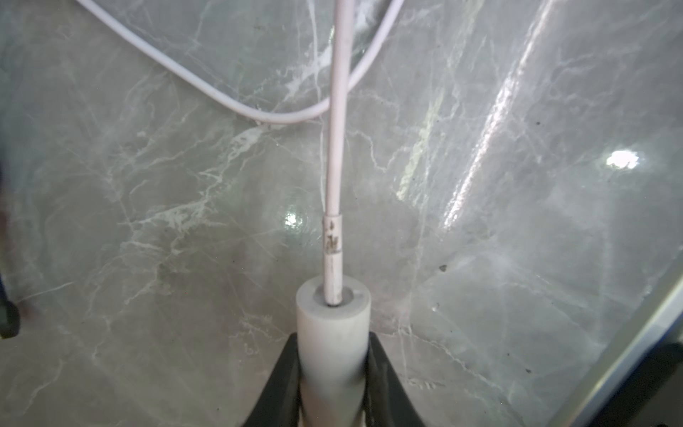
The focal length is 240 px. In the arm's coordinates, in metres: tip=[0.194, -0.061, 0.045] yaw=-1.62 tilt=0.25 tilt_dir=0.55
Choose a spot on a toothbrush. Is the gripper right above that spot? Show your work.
Toothbrush: pixel (332, 317)
Where the gripper would land: (334, 344)
Error right in the picture ≈ 0.003 m
Error up in the picture ≈ 0.028 m
Picture right, in the arm's axes = (cos(yaw), sin(yaw)) = (cos(-1.62), sin(-1.62)) = (-0.049, -0.999)
Picture up, in the arm's axes = (-sin(yaw), cos(yaw)) = (0.999, -0.049)
Move = error right · picture right + error up · picture up = 0.003 · (-0.049, -0.999) + 0.028 · (0.999, -0.049) = (0.028, -0.004) m
Goal = tip + move = (0.194, -0.061) + (0.028, -0.004) = (0.222, -0.065) m
Distance to move = √(0.028² + (-0.004)²) = 0.028 m
Lined up (within 0.02 m)? 0.028 ≥ 0.02, so no
